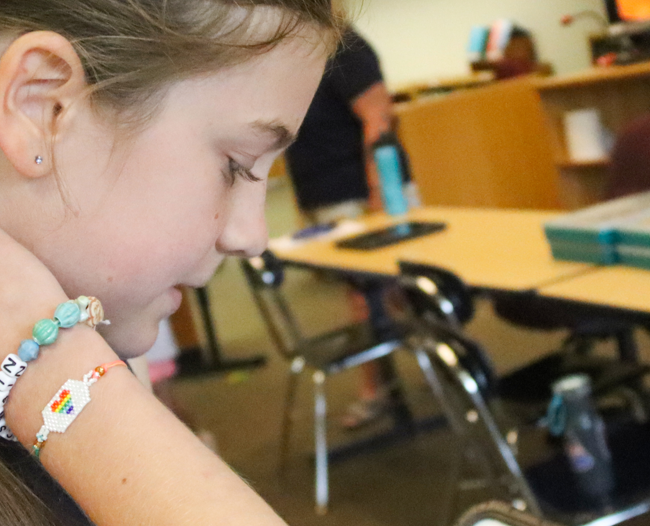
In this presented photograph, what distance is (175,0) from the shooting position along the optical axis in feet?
2.27

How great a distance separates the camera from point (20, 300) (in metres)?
0.68

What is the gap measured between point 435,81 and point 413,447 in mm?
6622

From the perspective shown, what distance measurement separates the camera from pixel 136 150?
0.69 meters

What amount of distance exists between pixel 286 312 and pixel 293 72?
11.3ft

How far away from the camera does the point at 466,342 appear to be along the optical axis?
2571 mm

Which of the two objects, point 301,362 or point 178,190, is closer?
point 178,190

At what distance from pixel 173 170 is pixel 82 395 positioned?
145 millimetres

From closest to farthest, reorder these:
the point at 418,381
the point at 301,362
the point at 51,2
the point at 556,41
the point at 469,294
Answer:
the point at 51,2, the point at 469,294, the point at 301,362, the point at 418,381, the point at 556,41

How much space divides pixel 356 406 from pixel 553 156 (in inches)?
105

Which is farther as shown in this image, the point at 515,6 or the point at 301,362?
the point at 515,6

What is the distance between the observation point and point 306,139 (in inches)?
180

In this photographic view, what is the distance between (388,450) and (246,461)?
57cm

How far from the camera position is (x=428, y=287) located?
2962 millimetres

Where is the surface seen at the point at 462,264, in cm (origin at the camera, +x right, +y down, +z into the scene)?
(38, 1, 330)

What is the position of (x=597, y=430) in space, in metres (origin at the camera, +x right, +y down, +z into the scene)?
(0.59, 0.36, 2.56)

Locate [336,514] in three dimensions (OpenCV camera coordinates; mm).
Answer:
(39, 817, 3789)

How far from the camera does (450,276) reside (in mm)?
3011

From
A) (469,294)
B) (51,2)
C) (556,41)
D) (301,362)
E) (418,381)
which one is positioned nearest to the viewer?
(51,2)

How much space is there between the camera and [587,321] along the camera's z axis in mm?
3649

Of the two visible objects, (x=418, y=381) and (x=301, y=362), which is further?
(x=418, y=381)

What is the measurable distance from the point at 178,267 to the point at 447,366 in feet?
6.10

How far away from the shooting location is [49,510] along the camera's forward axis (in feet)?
2.43
